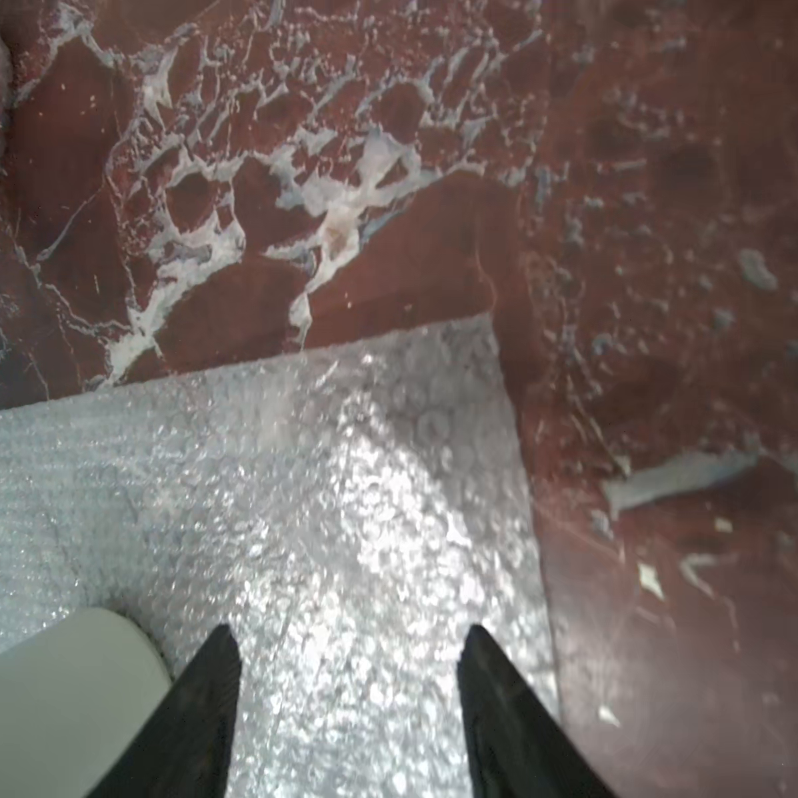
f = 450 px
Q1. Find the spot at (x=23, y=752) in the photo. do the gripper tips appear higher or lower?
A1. higher

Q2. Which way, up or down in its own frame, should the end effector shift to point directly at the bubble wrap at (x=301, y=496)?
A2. down

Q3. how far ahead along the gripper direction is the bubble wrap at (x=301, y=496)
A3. 2.8 inches

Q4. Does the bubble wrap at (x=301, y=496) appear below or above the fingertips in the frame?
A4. above

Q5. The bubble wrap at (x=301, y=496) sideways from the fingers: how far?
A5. left by 0.7 inches

